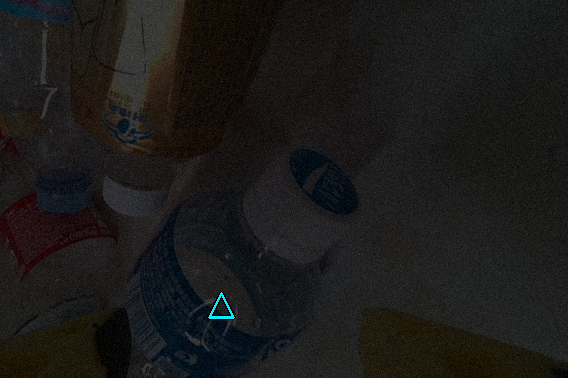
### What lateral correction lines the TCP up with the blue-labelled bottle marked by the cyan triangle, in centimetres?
left by 0.7

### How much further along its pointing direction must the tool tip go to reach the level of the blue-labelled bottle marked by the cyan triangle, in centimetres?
2.3

